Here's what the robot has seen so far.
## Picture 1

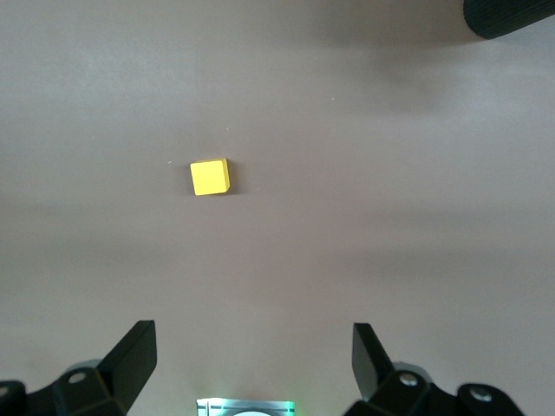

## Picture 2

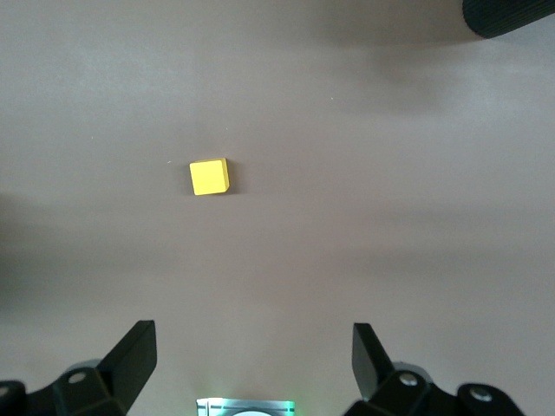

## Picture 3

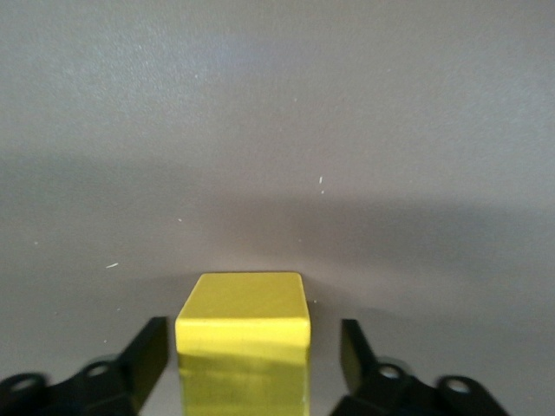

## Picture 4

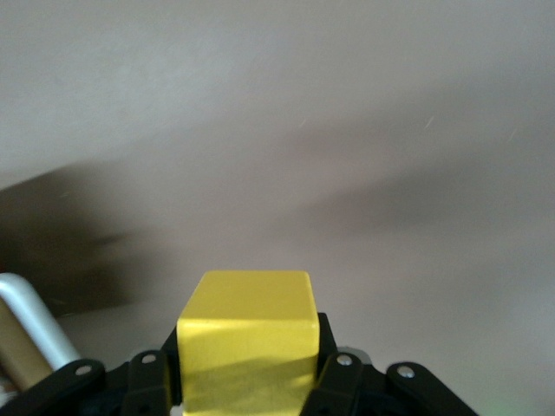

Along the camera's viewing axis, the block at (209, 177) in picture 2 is 518 mm out.
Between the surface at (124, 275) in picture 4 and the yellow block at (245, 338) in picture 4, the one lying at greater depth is the surface at (124, 275) in picture 4.
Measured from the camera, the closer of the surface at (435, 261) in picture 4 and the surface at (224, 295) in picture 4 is the surface at (224, 295) in picture 4.
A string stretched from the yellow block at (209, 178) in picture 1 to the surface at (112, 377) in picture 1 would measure 422 mm.
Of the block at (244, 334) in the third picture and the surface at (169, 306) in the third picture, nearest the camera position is the block at (244, 334) in the third picture.
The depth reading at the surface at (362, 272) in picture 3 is 166 mm.
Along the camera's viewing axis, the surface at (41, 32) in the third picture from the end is 511 mm out.
